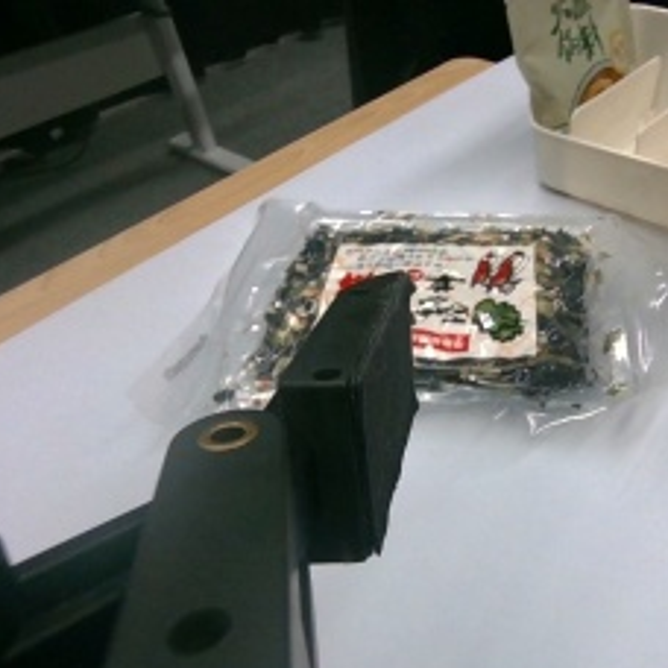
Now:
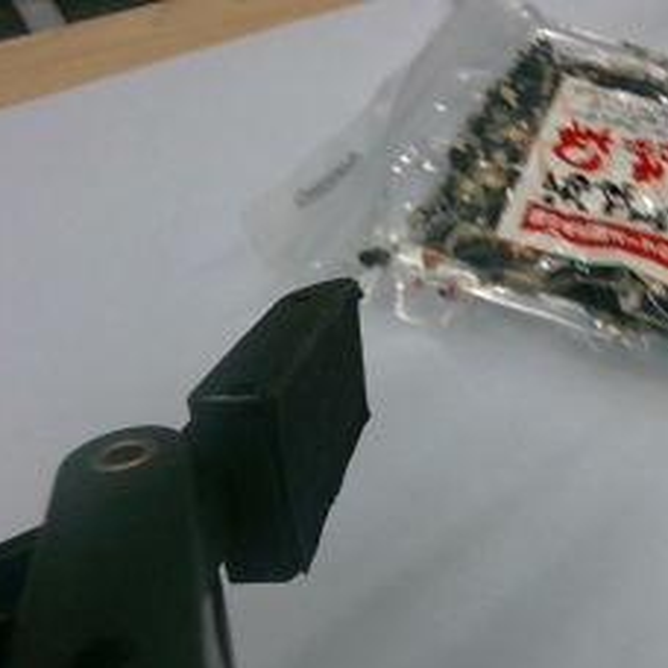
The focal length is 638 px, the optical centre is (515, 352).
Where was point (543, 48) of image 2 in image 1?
[322, 230]
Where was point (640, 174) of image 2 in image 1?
hidden
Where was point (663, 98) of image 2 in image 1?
[409, 240]
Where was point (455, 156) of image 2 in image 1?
[270, 318]
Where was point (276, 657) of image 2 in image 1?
hidden
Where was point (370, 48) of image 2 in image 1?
[204, 263]
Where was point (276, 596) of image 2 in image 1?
hidden
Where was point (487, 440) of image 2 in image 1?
hidden
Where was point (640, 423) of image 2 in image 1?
[423, 446]
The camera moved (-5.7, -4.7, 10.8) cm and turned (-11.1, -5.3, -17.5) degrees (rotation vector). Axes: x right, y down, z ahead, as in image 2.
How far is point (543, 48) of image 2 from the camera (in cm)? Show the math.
In image 1: (322, 230)
Lens distortion: small
Without the rotation = (322, 230) rotated by (11.1, 5.3, 17.5) degrees = (440, 54)
Shift in x = 440 − 543 = -103 px
Pixels from centre = 440 − 515 = -75 px
Depth = (focal length × move right − pixels from centre × move ahead) / shift = (638 × (-5.7) − (-75) × 10.8) / (-103) = (-3636.6 − (-810)) / (-103) = -2826.6 / (-103) = 27.4 cm
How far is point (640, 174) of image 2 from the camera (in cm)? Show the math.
In image 1: hidden, so can't triangulate
Depth ≈ 23.7 cm
